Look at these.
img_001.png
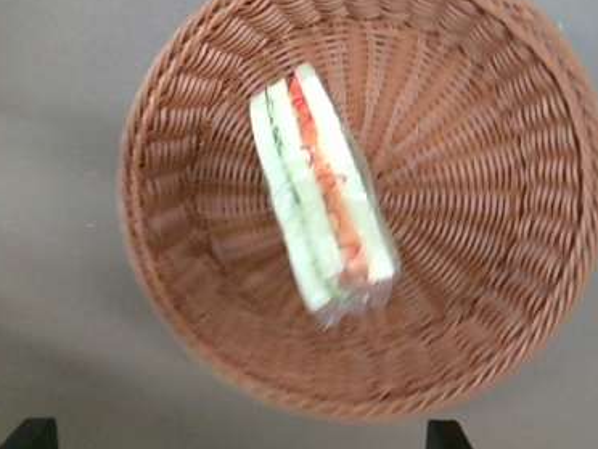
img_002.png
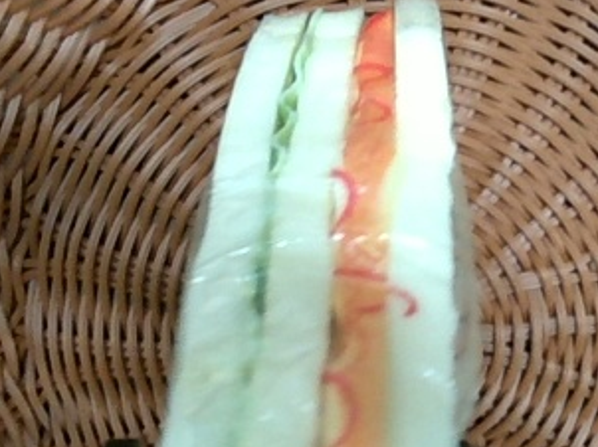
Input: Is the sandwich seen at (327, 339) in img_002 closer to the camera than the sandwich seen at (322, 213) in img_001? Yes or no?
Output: Yes
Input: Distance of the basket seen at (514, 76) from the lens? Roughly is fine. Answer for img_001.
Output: Approx. 373 mm
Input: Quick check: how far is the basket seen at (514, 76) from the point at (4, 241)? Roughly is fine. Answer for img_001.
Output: Approx. 371 mm
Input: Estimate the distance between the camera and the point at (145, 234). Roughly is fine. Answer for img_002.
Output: Approx. 225 mm
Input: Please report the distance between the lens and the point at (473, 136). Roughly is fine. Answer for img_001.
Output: Approx. 399 mm
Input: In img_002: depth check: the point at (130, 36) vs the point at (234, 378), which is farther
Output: The point at (130, 36)
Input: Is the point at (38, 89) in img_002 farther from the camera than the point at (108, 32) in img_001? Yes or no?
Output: No
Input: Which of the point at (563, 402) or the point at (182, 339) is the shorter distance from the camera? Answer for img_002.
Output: The point at (182, 339)
